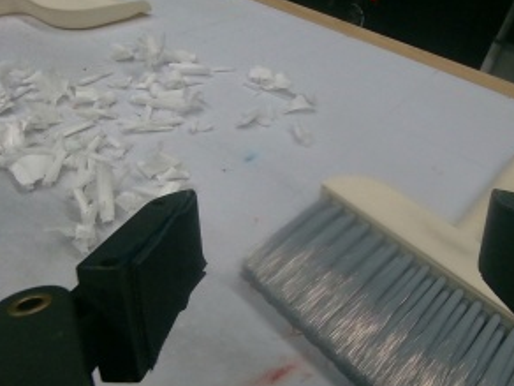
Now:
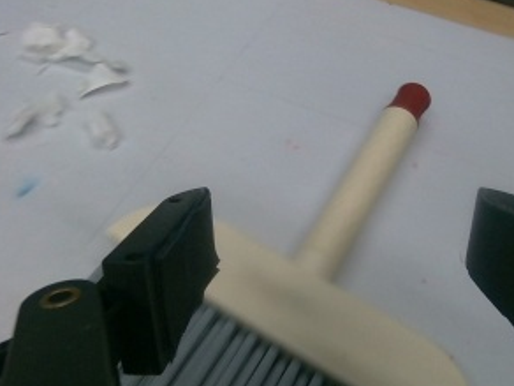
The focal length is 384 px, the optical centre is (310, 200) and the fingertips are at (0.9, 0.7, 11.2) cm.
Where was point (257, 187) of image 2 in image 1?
[413, 190]
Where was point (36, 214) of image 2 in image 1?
[257, 173]
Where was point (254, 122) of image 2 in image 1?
[407, 150]
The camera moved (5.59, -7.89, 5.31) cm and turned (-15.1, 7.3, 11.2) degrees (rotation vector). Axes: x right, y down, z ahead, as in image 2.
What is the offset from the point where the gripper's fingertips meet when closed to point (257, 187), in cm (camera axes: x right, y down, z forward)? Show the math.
In image 1: (413, 190)
Lens distortion: small
With the camera's turn undone = (413, 190) rotated by (15.1, -7.3, -11.2) degrees = (352, 72)
Disparity in y = 72 - 187 = -115 px
Pixels from centre = 72 - 200 = -128 px
Depth = (focal length * move down - pixels from centre * move ahead) / disparity = (384 * (-7.89) - (-128) * 5.31) / (-115) = (-3029.76 - (-679.68)) / (-115) = -2350.08 / (-115) = 20.4 cm
Right of the camera = (x - centre x) * depth / focal length = (257 - 310) * 20.4 / 384 = -2.8 cm
Down from the camera = (y - centre y) * depth / focal length = (187 - 200) * 20.4 / 384 = -0.7 cm
From the fingertips = (right, down, depth) - fingertips = (-2.8, -0.7, 20.4) - (0.9, 0.7, 11.2) = (-3.7, -1.4, 9.2) cm
Would the fingertips close on that exact spot? no
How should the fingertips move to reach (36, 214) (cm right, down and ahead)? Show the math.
In image 1: (257, 173)
Lens distortion: small
With the camera's turn undone = (257, 173) rotated by (15.1, -7.3, -11.2) degrees = (187, 82)
Disparity in x = 187 - 36 = 151 px
Pixels from centre = 187 - 310 = -123 px
Depth = (focal length * move right - pixels from centre * move ahead) / disparity = (384 * 5.59 - (-123) * 5.31) / 151 = (2146.56 - (-653.13)) / 151 = 2799.69 / 151 = 18.5 cm
Right of the camera: about -13.4 cm
Down from the camera: about 0.7 cm
From the fingertips = (right, down, depth) - fingertips = (-13.4, 0.7, 18.5) - (0.9, 0.7, 11.2) = (-14.3, 0.0, 7.3) cm
Would the fingertips close on that exact spot? no
